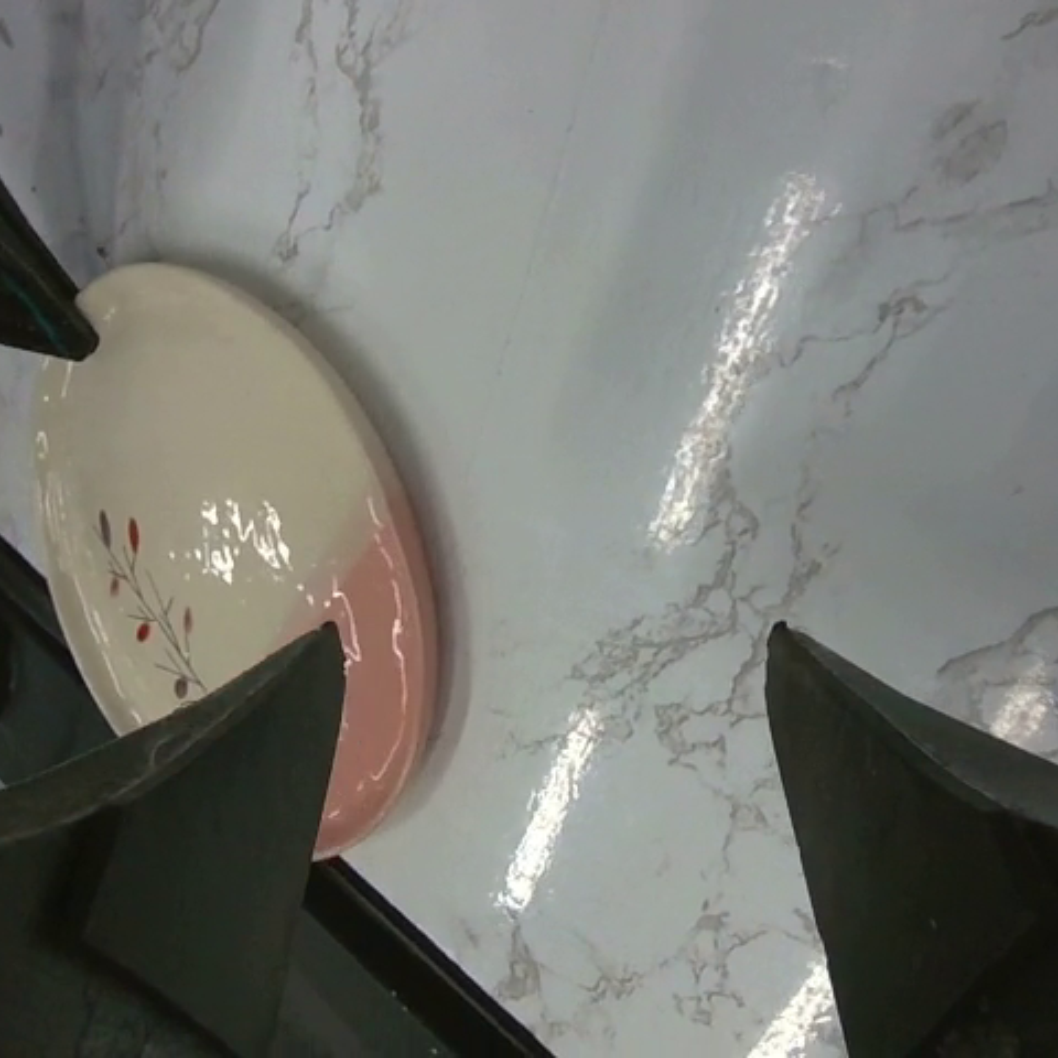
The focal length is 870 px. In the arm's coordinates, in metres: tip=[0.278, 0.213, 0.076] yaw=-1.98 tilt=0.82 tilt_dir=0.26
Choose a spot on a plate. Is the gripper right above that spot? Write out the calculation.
Plate: pixel (223, 501)
Spot straight below the gripper: (708, 560)
Gap right in the image ~ -0.175 m
Gap up in the image ~ -0.006 m (as if seen from straight overhead; perspective puts the point's pixel above the landing spot)
Image right, in the arm's axes = (cos(yaw), sin(yaw)) = (cos(-1.98), sin(-1.98)) = (-0.398, -0.917)
Image up, in the arm's axes = (-sin(yaw), cos(yaw)) = (0.917, -0.398)
Move = gap right * image right + gap up * image up = -0.175 * (-0.398, -0.917) + (-0.006) * (0.917, -0.398) = (0.064, 0.163) m
Target = tip + move = (0.278, 0.213) + (0.064, 0.163) = (0.342, 0.376) m
Length of the move = sqrt(0.064**2 + 0.163**2) = 0.175 m
Lined up (within 0.02 m)? 0.175 >= 0.02, so no
